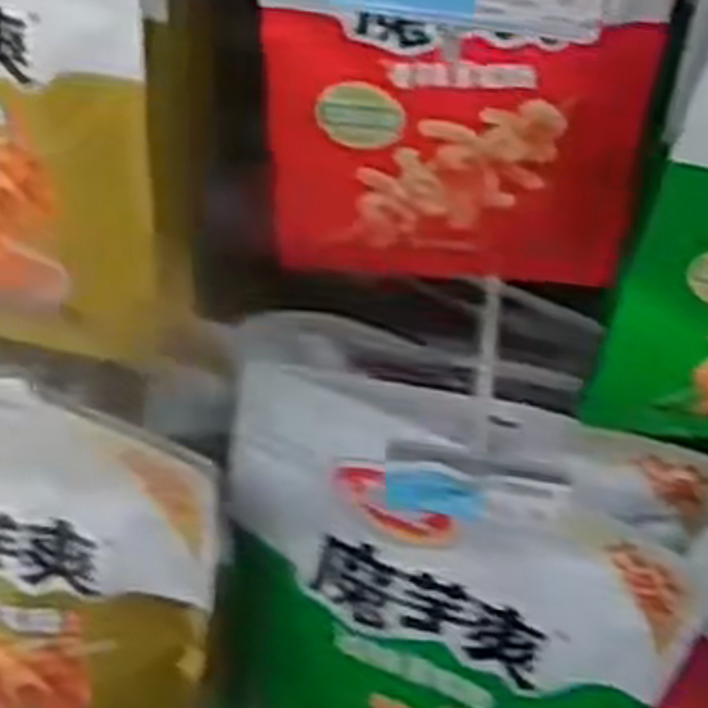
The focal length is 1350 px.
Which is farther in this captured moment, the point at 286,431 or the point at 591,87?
the point at 286,431

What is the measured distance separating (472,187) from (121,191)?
0.555ft

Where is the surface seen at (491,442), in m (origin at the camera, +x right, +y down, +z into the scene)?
(0.070, 0.045, 0.688)

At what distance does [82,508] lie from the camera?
71.9 cm

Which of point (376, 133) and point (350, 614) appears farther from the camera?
point (350, 614)

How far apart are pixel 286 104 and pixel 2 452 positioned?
24.9 centimetres

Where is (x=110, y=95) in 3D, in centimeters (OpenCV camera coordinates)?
(-9.4, -10.0, 51.8)

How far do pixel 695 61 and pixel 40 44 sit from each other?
24.1cm

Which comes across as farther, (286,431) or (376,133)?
(286,431)

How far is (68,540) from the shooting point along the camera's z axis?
0.734 metres

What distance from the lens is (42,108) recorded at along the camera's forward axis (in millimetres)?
530

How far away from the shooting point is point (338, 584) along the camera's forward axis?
2.453 ft

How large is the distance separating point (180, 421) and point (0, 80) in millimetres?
303

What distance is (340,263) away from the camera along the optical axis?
2.223ft

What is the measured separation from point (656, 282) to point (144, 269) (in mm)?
215

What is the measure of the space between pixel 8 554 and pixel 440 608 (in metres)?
0.237

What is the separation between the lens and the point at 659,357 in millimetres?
584

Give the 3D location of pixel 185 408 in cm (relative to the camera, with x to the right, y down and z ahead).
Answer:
(-9.7, 3.1, 78.4)

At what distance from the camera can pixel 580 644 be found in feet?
2.294

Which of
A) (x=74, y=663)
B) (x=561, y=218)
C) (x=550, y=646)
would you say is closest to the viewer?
(x=561, y=218)

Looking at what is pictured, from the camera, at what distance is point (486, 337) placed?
26.33 inches

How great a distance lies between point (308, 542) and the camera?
741mm

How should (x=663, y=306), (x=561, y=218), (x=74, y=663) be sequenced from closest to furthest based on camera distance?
(x=663, y=306) < (x=561, y=218) < (x=74, y=663)
